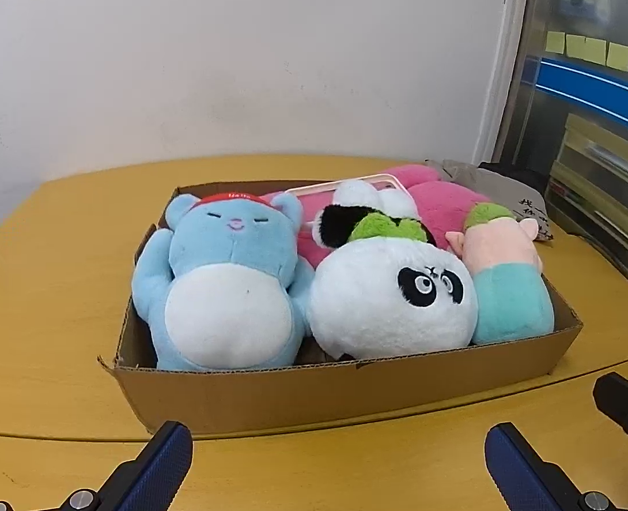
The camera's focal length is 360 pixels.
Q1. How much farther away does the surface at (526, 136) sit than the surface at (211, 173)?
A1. About 16.4 cm

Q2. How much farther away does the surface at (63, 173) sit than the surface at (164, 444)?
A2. About 68.7 cm

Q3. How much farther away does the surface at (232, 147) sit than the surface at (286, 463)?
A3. About 60.6 cm

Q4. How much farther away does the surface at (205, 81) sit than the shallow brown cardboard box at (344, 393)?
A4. About 49.6 cm

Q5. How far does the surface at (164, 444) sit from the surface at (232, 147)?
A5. About 86.2 cm

